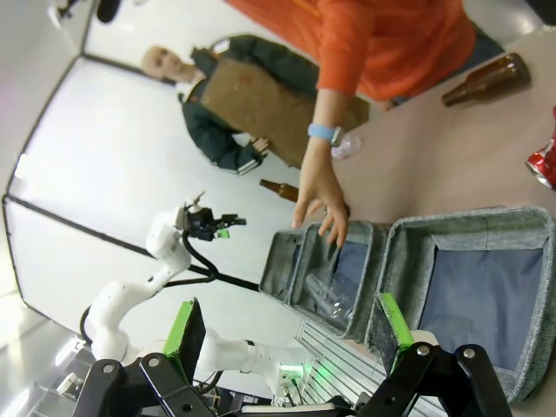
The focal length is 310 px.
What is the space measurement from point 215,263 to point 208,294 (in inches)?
6.69

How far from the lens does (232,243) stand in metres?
1.527

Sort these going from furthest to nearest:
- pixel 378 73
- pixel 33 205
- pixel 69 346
pixel 69 346, pixel 33 205, pixel 378 73

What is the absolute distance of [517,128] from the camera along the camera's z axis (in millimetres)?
381

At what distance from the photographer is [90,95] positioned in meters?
1.428

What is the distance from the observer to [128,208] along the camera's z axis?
142.5cm

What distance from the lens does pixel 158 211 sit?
1.460 metres

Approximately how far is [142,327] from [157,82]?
1.334 meters

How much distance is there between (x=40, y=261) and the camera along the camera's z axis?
1.411m

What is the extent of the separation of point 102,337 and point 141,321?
0.862 meters

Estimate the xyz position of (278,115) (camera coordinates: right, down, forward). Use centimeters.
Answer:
(0.0, -43.9, 136.4)

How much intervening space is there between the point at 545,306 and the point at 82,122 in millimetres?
1844

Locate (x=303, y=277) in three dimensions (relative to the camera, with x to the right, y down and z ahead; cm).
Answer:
(6.3, 15.7, 78.1)

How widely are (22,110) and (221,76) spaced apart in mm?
1064

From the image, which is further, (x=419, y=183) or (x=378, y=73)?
(x=378, y=73)

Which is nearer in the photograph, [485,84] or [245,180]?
[485,84]

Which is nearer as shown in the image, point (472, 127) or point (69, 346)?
point (472, 127)

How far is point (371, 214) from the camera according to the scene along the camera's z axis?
2.420ft

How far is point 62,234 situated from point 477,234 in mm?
1704

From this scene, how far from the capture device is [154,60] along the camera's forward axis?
1.260 metres

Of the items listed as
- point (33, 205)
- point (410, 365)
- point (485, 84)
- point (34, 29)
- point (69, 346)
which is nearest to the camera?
point (410, 365)

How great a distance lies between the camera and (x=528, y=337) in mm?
269

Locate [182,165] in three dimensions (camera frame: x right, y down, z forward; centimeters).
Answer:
(-47.3, -24.4, 151.1)
